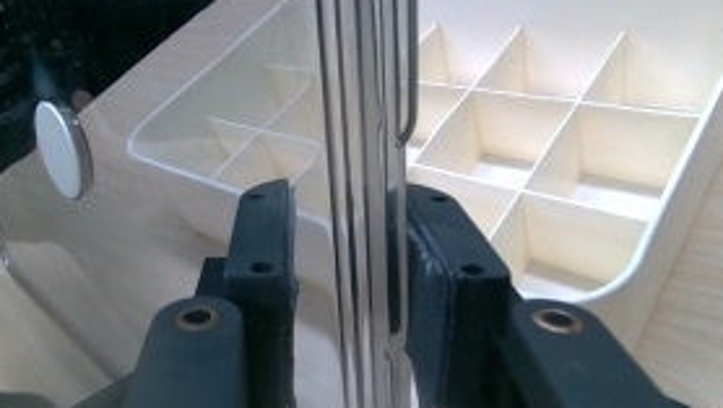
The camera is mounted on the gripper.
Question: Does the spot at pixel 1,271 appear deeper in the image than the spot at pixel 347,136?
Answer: yes

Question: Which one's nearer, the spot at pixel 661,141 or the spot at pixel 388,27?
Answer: the spot at pixel 388,27

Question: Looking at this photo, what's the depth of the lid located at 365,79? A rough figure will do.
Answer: 8cm.

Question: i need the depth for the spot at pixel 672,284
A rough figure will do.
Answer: I'd say 26cm.

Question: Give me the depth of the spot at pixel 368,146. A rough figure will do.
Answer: Somewhere near 8cm.

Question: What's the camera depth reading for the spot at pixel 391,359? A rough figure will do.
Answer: Roughly 9cm.

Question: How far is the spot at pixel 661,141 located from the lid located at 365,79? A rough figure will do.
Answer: Around 24cm.

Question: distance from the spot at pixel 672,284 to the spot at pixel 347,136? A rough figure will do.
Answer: They're about 23cm apart.

